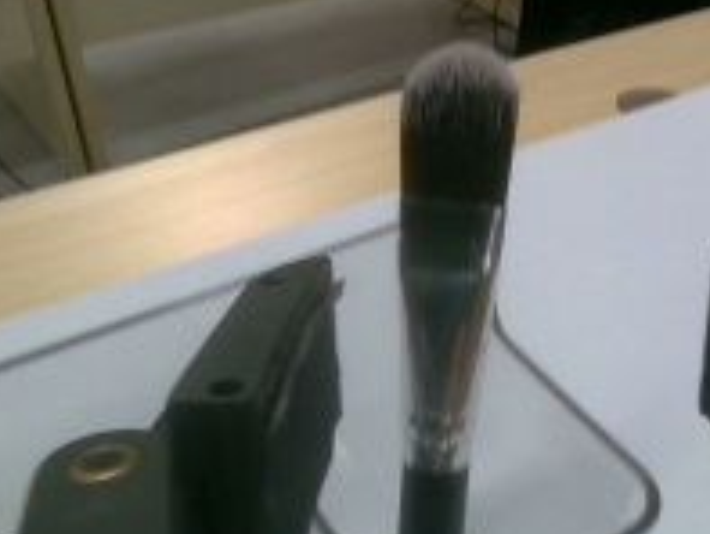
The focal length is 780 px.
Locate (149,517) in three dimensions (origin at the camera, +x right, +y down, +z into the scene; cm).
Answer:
(-1.6, 2.0, 6.3)

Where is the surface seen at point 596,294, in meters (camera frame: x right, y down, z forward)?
(0.085, 0.010, 0.267)

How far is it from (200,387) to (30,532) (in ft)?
0.060

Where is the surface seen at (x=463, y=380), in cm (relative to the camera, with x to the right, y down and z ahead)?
(1.8, 1.9, 12.7)

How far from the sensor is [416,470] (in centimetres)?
13.1

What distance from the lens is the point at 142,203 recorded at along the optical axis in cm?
34.1

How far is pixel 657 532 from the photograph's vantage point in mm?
197

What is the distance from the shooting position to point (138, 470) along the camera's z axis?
6.9 cm

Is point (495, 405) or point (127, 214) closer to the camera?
point (495, 405)

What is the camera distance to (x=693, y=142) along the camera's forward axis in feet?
1.143

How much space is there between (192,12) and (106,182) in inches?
46.06

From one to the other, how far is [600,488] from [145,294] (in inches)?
7.17

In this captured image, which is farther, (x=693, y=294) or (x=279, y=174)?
(x=279, y=174)

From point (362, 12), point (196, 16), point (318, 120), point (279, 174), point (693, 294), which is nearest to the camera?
point (693, 294)

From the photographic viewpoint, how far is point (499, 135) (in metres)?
0.121

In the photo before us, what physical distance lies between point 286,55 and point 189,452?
1.839 m

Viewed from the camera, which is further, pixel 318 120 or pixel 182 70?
pixel 182 70

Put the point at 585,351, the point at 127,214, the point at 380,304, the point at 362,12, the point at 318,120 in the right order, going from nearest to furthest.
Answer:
the point at 380,304 < the point at 585,351 < the point at 127,214 < the point at 318,120 < the point at 362,12

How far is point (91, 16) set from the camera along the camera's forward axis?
1337 millimetres

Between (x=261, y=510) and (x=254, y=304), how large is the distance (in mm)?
27

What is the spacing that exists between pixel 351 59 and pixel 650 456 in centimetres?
172.1

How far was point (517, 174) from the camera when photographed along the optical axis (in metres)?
0.324

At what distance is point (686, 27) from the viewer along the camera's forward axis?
50.1cm
